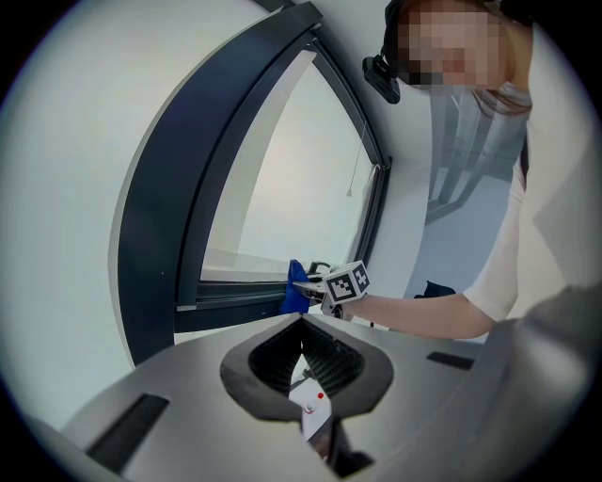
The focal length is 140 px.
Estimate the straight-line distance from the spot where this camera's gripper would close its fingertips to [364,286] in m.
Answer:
0.220

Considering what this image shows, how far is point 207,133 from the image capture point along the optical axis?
138 millimetres

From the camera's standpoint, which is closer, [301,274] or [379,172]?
[301,274]

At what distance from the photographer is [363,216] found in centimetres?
79.9

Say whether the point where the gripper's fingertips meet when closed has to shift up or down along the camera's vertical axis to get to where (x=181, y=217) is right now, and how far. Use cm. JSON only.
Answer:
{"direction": "up", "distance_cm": 8.4}

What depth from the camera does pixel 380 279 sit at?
748 millimetres

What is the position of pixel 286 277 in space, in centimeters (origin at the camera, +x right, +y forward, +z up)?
(-4.3, 43.2, -10.9)

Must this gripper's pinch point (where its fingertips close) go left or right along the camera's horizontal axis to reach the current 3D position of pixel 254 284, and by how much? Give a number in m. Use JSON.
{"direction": "left", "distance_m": 0.113}

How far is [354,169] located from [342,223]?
282 millimetres

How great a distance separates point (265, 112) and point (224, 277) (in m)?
0.400

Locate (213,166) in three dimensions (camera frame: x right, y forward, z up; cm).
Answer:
(-12.6, 17.2, 11.0)

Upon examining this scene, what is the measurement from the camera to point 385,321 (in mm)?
232

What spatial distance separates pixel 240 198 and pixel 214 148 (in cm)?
14.1

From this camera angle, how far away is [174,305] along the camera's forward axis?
0.165m

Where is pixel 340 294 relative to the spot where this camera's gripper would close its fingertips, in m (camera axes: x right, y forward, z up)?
(0.077, 0.173, -0.056)

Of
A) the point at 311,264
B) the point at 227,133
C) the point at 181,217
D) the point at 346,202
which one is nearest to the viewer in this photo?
the point at 181,217

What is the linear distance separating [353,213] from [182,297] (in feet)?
2.537

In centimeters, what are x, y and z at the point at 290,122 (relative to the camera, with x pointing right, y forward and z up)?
(-2.8, 33.0, 33.6)

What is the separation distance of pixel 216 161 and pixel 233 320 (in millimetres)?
312

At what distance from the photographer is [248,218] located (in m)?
0.327

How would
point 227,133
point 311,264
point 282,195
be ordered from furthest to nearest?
point 311,264 → point 282,195 → point 227,133

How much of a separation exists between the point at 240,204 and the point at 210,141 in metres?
0.164

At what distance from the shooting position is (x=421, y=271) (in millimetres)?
1367

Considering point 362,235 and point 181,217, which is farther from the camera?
point 362,235

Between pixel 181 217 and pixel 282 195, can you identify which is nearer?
pixel 181 217

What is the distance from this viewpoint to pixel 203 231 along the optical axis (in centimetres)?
18.8

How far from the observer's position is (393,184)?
30.84 inches
